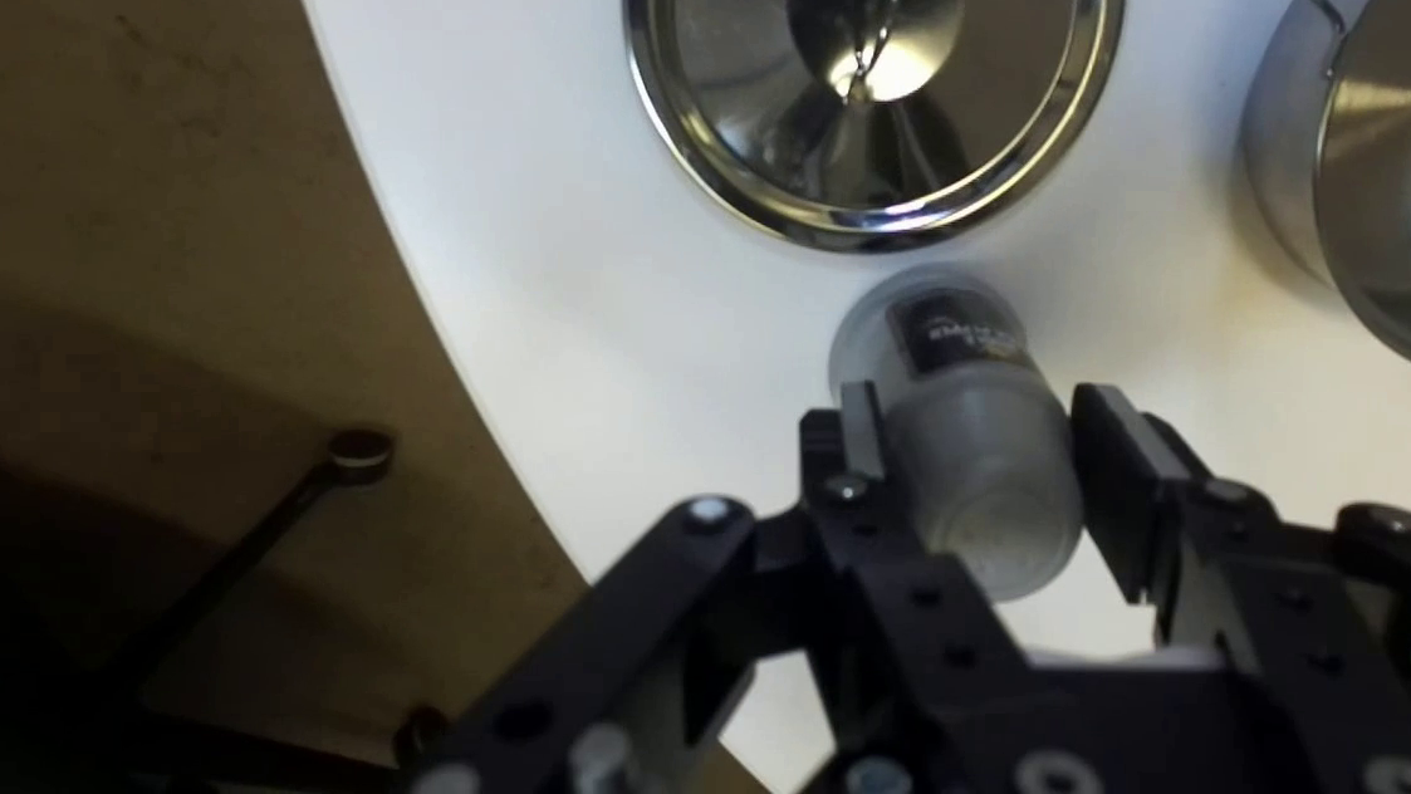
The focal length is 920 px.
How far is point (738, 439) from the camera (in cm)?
24.2
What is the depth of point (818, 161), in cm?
20.1
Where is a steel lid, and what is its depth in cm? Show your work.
Location: (873, 25)
Edge pixels: (633, 70), (1107, 70)
Span in pixels = 1107 − 633 = 474 px
Real span ≈ 9.9 cm
Depth = focal length × real span / span in pixels = 920 × 9.9 / 474 = 19.2 cm
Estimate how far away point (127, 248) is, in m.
1.06
